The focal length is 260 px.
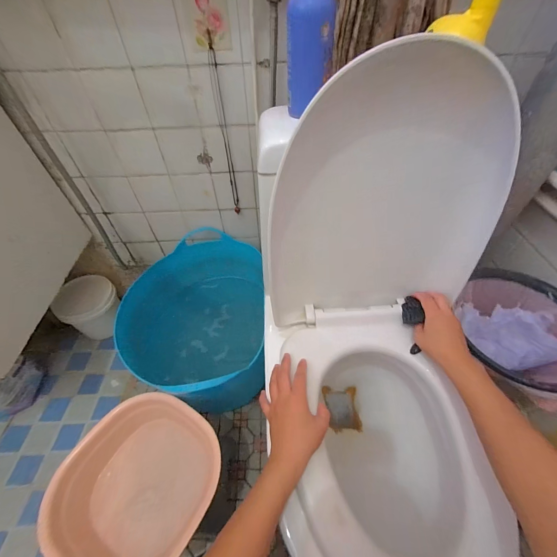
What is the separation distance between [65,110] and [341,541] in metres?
0.933

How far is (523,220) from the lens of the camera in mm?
629

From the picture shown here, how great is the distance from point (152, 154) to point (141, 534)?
2.629ft

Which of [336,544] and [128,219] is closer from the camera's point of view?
[336,544]

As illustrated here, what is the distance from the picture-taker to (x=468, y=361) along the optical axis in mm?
390

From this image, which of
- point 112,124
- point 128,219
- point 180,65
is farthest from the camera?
point 128,219

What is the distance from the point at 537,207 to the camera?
59.1 cm

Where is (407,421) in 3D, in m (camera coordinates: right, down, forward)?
(0.277, 0.309, 0.563)

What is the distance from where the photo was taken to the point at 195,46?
0.503 meters

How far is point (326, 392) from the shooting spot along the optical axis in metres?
0.678

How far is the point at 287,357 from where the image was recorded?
466mm

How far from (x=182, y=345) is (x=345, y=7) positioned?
0.776 meters

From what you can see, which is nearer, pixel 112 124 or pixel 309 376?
pixel 309 376

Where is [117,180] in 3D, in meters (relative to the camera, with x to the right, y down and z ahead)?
(-0.432, -0.263, 0.697)

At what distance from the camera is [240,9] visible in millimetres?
462

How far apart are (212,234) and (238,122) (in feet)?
1.096

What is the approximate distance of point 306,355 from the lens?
1.550 feet

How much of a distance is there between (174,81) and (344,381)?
805mm

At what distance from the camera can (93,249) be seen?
0.874m

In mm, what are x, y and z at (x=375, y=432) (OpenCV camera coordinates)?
(220, 349, 593)

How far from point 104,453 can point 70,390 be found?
1.633 feet

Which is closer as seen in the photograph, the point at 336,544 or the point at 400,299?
the point at 336,544

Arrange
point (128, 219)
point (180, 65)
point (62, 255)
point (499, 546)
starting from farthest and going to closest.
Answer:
1. point (128, 219)
2. point (62, 255)
3. point (180, 65)
4. point (499, 546)
